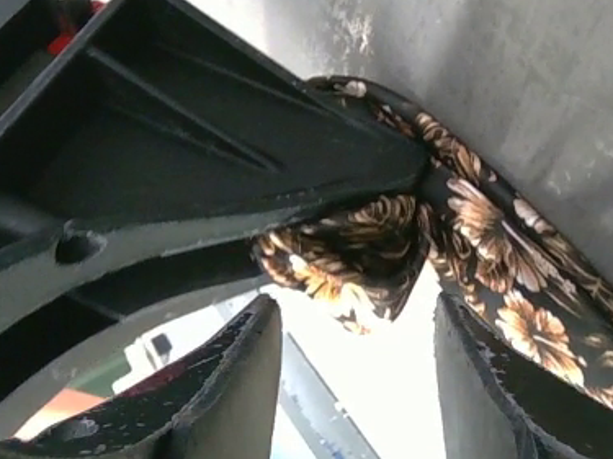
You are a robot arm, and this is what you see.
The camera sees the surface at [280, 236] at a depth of 14.8 centimetres.
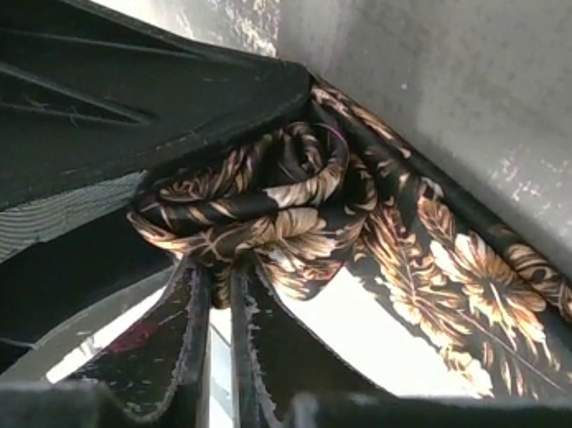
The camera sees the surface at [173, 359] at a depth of 8.5 centimetres.
